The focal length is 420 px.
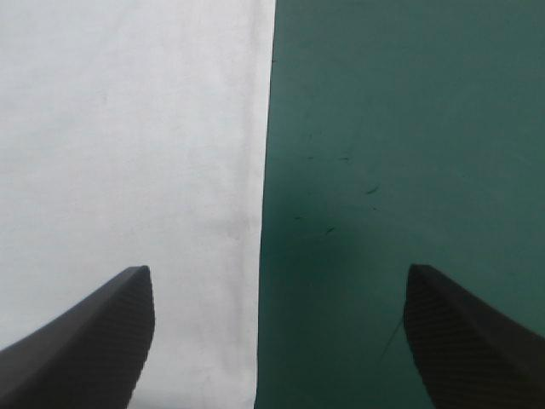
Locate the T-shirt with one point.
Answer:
(128, 145)

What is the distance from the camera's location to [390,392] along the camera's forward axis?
0.235 m

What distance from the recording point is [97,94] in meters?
0.241

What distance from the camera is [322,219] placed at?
238 mm

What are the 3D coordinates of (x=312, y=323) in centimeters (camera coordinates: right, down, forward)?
(2.3, 7.8, 23.7)

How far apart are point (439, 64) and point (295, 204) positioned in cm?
11.3

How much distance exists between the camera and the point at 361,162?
0.239 meters

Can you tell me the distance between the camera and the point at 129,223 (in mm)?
239

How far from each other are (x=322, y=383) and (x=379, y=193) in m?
0.111

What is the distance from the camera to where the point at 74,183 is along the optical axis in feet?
0.788

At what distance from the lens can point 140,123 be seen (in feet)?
0.787

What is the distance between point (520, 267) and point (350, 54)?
152 millimetres

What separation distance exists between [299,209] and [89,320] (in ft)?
0.527

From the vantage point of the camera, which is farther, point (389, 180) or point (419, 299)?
point (389, 180)

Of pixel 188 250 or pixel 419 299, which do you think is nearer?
pixel 419 299

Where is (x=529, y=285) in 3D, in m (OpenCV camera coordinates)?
(0.142, 0.056, 0.235)

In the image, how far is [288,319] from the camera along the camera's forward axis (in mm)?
237
